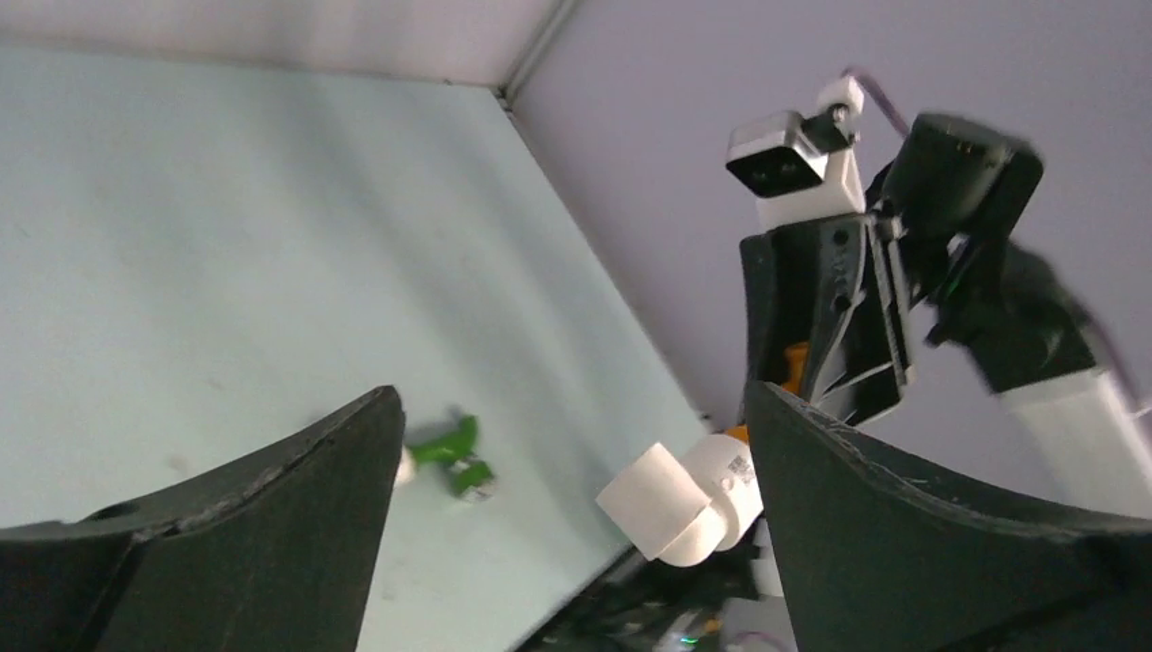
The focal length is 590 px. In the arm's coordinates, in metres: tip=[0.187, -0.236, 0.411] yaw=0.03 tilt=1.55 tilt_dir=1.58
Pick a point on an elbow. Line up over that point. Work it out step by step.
Elbow: at (686, 501)
Where the gripper would land: (223, 639)
Offset right in the image ~ 0.076 m
Offset up in the image ~ 0.001 m
Image right, in the arm's axes = (cos(yaw), sin(yaw)) = (cos(0.03), sin(0.03)) = (1.000, 0.030)
Image up, in the arm's axes = (-sin(yaw), cos(yaw)) = (-0.030, 1.000)
Move = offset right * image right + offset up * image up = 0.076 * (1.000, 0.030) + 0.001 * (-0.030, 1.000) = (0.076, 0.003) m
New position = tip + move = (0.187, -0.236) + (0.076, 0.003) = (0.263, -0.233) m
Distance to move = sqrt(0.076**2 + 0.003**2) = 0.076 m
Lined up already (within 0.02 m)? 0.076 >= 0.02, so no
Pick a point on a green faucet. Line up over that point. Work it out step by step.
Green faucet: at (454, 455)
Where the gripper would land: (223, 639)
Offset right in the image ~ 0.140 m
Offset up in the image ~ 0.169 m
Image right, in the arm's axes = (cos(yaw), sin(yaw)) = (cos(0.03), sin(0.03)) = (1.000, 0.030)
Image up, in the arm's axes = (-sin(yaw), cos(yaw)) = (-0.030, 1.000)
Move = offset right * image right + offset up * image up = 0.140 * (1.000, 0.030) + 0.169 * (-0.030, 1.000) = (0.135, 0.173) m
New position = tip + move = (0.187, -0.236) + (0.135, 0.173) = (0.322, -0.063) m
Distance to move = sqrt(0.135**2 + 0.173**2) = 0.219 m
Lined up already (within 0.02 m)? 0.219 >= 0.02, so no
